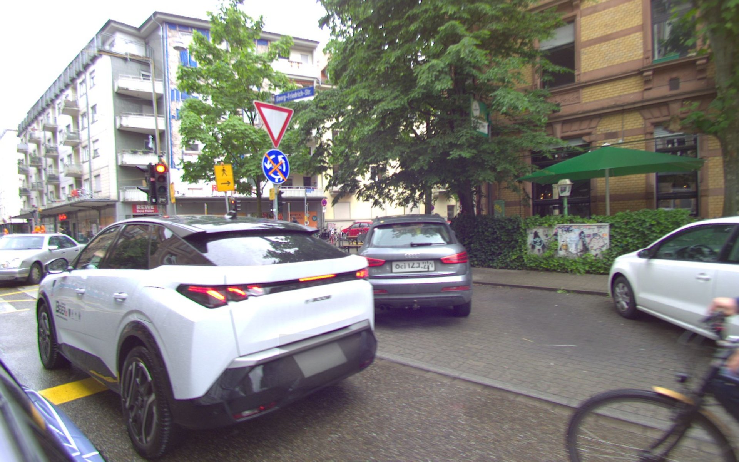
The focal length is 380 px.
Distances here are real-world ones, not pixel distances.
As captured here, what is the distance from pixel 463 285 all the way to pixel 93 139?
3620 cm

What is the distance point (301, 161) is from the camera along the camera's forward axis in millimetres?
33957

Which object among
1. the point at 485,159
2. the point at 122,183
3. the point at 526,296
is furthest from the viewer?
the point at 122,183

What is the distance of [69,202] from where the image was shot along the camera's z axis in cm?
3340

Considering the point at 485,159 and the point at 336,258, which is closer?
the point at 336,258

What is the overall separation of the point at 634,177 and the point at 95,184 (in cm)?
3650

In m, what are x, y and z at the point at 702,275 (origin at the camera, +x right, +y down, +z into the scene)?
(3.55, 0.47, 4.02)

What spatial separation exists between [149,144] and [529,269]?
30.4 metres

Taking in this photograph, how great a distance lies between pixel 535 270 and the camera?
911 centimetres

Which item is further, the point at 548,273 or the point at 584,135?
the point at 584,135

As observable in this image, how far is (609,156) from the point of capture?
9483mm

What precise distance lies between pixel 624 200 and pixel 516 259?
4802 mm

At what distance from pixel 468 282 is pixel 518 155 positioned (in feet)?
16.4

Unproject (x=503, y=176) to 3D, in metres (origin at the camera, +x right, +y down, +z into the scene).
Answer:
(3.22, -1.19, 8.85)

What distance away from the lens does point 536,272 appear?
29.3 feet

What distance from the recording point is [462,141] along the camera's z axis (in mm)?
8103

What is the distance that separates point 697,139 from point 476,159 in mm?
6509

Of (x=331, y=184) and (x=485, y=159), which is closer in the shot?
(x=485, y=159)

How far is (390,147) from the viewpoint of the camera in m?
9.01

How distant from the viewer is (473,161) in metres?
9.37

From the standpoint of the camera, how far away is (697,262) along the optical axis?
416cm

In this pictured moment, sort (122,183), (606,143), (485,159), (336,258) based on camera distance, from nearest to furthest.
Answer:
1. (336,258)
2. (485,159)
3. (606,143)
4. (122,183)

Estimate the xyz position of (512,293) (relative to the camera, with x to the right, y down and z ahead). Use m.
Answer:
(2.89, 1.20, 7.45)
